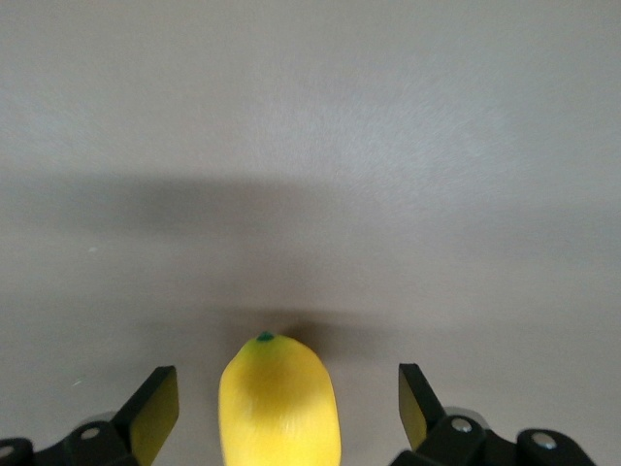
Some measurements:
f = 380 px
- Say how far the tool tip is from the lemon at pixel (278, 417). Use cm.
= 2.2
